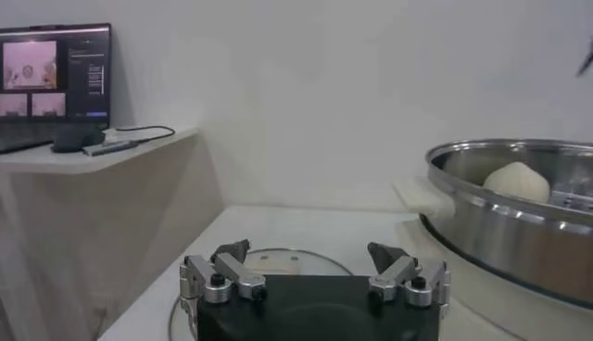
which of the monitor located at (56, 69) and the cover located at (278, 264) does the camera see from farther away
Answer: the monitor
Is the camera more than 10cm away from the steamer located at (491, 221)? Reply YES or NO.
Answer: YES
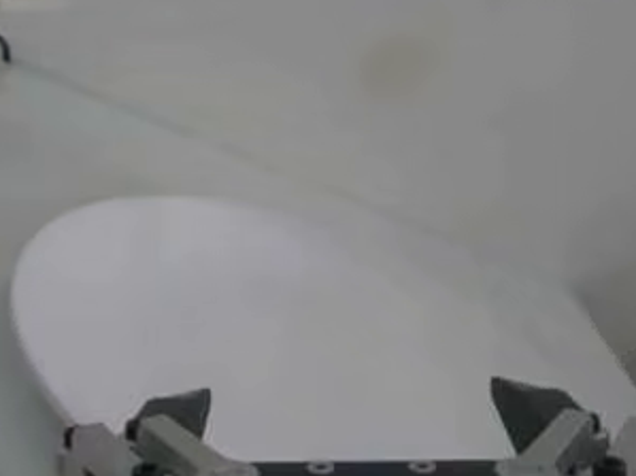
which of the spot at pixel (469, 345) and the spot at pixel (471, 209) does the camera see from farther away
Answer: the spot at pixel (471, 209)
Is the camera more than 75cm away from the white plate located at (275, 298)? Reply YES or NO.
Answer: NO
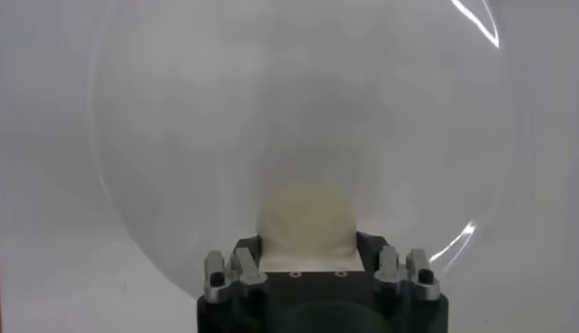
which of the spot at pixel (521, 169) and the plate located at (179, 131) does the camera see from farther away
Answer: the spot at pixel (521, 169)
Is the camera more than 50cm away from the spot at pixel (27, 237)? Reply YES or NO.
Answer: NO
